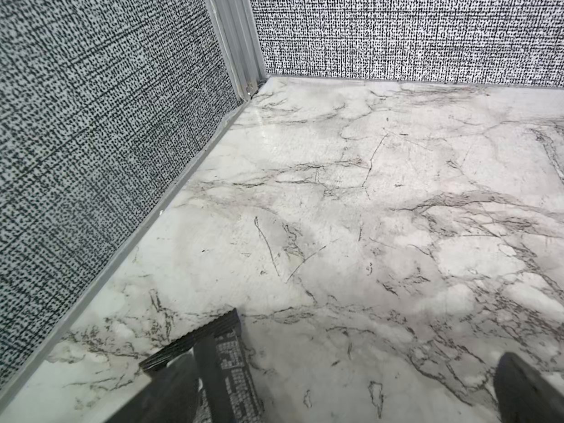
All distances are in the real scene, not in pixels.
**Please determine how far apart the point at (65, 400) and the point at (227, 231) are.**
roughly 5.1 in

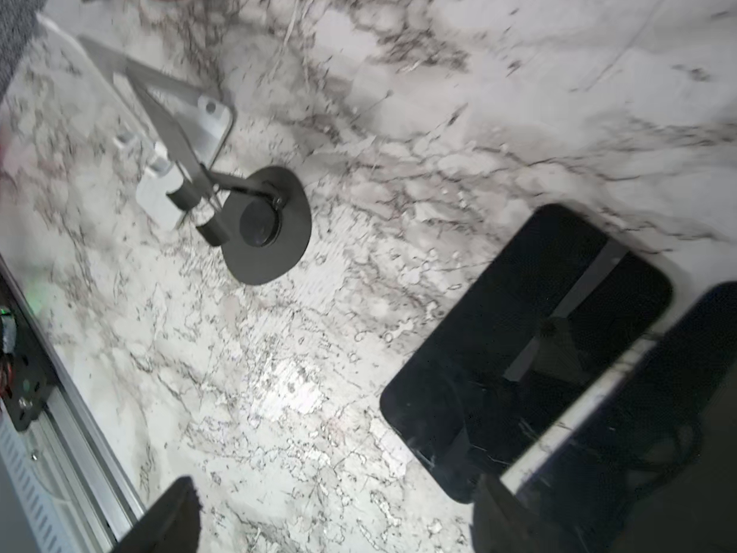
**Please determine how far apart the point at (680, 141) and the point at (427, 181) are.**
roughly 4.8 in

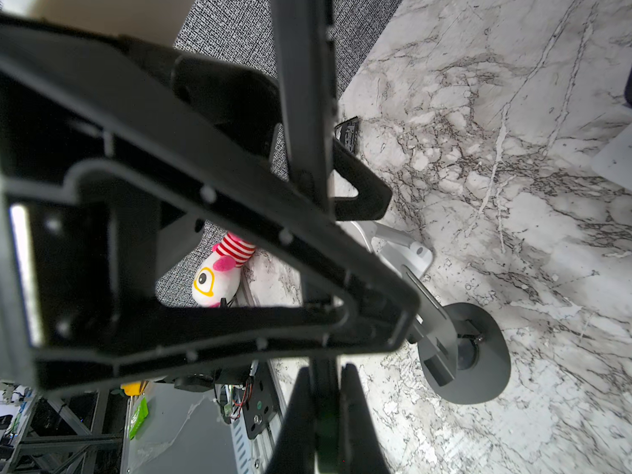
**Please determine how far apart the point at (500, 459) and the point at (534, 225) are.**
roughly 7.4 in

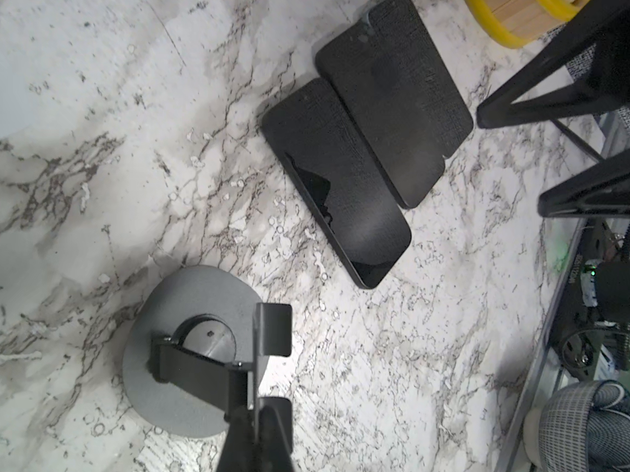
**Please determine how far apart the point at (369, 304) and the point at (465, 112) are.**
roughly 8.6 in

